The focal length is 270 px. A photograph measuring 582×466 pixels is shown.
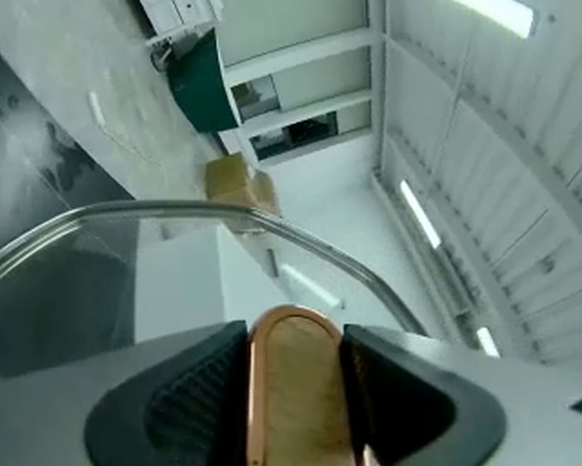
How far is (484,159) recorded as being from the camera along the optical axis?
241.4 centimetres

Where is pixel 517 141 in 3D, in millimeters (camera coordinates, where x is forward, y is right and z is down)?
(1799, 1883, -700)

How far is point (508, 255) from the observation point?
257.2 cm

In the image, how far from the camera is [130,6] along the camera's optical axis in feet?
5.852

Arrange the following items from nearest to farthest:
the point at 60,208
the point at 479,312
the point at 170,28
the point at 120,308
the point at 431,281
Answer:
the point at 60,208
the point at 120,308
the point at 170,28
the point at 479,312
the point at 431,281

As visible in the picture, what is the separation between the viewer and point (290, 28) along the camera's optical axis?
110.86 inches

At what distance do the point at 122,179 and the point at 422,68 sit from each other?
3.084 m

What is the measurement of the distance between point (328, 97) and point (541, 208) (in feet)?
10.429

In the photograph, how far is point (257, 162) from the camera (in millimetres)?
4487

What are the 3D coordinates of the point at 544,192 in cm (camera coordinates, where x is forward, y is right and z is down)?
(160.8, 190.4, -24.0)

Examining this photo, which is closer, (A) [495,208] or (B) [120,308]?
(B) [120,308]

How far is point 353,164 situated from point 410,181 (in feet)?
3.829

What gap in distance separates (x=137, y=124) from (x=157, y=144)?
27.9cm

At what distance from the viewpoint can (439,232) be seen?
4.011 metres

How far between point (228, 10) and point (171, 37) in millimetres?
747

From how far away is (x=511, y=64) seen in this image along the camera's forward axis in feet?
5.073

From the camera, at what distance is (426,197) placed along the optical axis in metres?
3.699

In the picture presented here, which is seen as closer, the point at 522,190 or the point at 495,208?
the point at 522,190

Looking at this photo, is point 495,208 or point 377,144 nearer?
point 495,208

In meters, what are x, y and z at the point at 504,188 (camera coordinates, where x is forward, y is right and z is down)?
(2.285, 2.115, -0.379)

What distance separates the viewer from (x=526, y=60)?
1.395m

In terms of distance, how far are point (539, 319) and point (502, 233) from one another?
1008 millimetres

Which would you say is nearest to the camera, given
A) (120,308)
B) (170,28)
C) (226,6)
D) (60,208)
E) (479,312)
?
(60,208)
